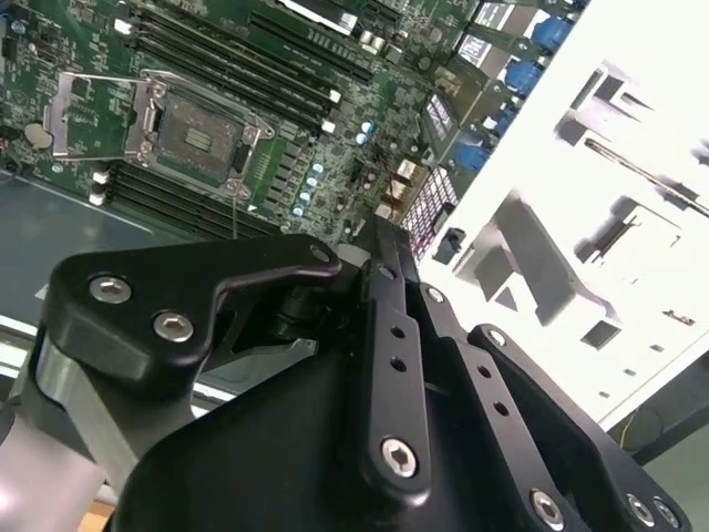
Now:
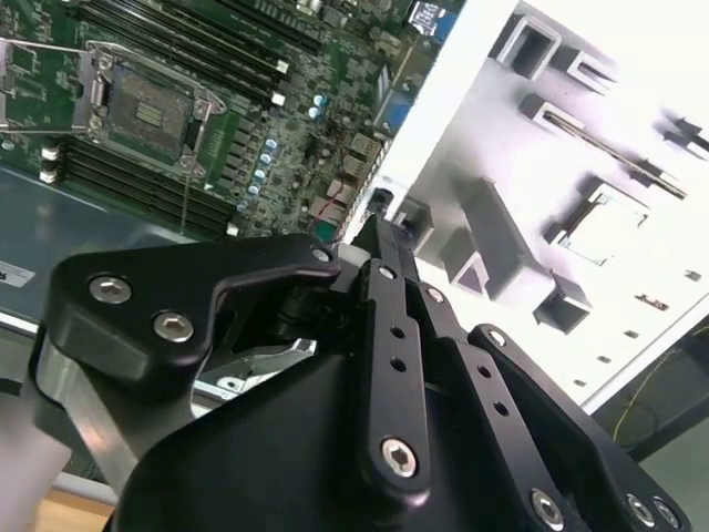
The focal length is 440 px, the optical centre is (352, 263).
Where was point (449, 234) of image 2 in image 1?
[484, 252]
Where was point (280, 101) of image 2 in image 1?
[330, 128]
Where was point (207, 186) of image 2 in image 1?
[251, 208]
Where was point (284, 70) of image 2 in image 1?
[336, 99]
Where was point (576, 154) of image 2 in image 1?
[613, 178]
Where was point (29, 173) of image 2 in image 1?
[78, 195]
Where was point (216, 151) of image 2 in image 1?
[262, 174]
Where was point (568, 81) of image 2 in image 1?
[610, 109]
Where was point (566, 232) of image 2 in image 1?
[600, 252]
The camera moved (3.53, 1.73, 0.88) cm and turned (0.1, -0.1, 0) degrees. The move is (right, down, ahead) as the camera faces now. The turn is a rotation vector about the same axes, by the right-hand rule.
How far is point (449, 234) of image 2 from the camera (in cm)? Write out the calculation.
Match in image 1: (484, 252)
Lens distortion: small
With the camera's turn undone = (484, 252) rotated by (-0.1, 0.1, 0) degrees = (485, 253)
Disparity in x = 485 - 449 = 36 px
Pixels from centre = 485 - 352 = 133 px
Depth = (focal length × move right - pixels from centre × move ahead) / disparity = (440 × 3.53 - 133 × 0.88) / 36 = (1553.2 - 117.04) / 36 = 1436.16 / 36 = 39.9 cm
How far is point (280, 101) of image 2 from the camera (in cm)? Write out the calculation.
Match in image 1: (330, 128)
Lens distortion: small
With the camera's turn undone = (330, 128) rotated by (-0.1, 0.1, 0) degrees = (331, 129)
Disparity in x = 331 - 280 = 51 px
Pixels from centre = 331 - 352 = -21 px
Depth = (focal length × move right - pixels from centre × move ahead) / disparity = (440 × 3.53 - (-21) × 0.88) / 51 = (1553.2 - (-18.48)) / 51 = 1571.68 / 51 = 30.8 cm
